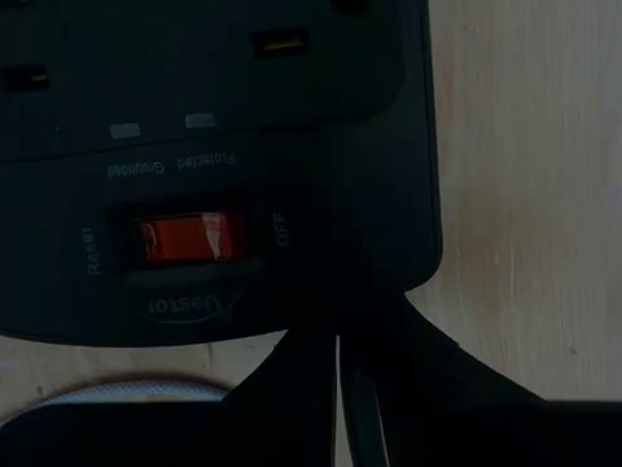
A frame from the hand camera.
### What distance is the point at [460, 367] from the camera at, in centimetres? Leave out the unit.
6.5

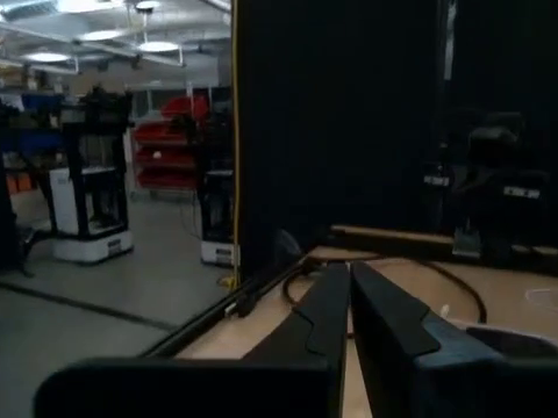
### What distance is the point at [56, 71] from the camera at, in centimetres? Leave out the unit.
472.2

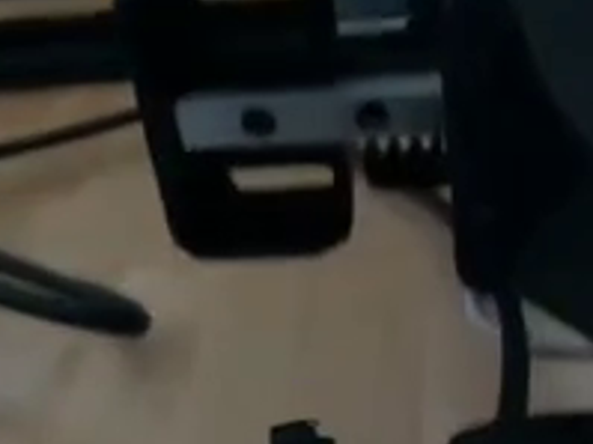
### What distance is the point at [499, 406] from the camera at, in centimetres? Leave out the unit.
30.0

